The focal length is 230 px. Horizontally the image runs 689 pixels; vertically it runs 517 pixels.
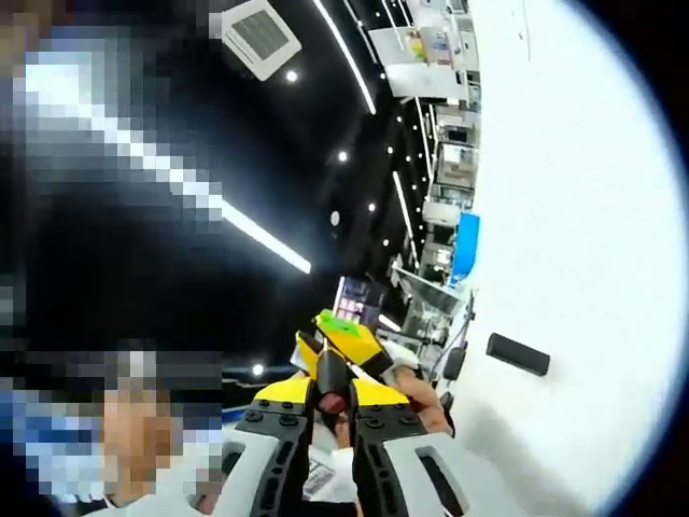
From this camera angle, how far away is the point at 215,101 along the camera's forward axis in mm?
1633

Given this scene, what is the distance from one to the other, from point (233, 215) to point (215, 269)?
74.1cm

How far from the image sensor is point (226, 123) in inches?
73.38

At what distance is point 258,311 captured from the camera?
3.020m

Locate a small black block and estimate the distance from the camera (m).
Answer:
(518, 353), 0.105 m

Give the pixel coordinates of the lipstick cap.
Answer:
[327, 376]

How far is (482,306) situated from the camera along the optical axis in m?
0.436

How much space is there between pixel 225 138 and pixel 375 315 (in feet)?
7.671

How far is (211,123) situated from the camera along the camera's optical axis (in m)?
1.723

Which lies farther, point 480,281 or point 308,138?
point 308,138

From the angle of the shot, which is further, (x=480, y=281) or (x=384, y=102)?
(x=384, y=102)

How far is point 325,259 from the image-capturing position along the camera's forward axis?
12.700ft

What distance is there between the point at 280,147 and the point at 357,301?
219.0 cm

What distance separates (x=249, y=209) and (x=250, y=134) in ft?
3.043

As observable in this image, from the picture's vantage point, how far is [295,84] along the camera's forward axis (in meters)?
2.316

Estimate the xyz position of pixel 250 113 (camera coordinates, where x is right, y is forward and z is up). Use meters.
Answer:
(-0.997, 2.034, 1.822)

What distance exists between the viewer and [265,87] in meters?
2.012

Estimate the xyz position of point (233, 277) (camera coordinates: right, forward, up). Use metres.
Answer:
(-1.256, 2.569, -0.081)

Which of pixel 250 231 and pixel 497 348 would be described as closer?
pixel 497 348
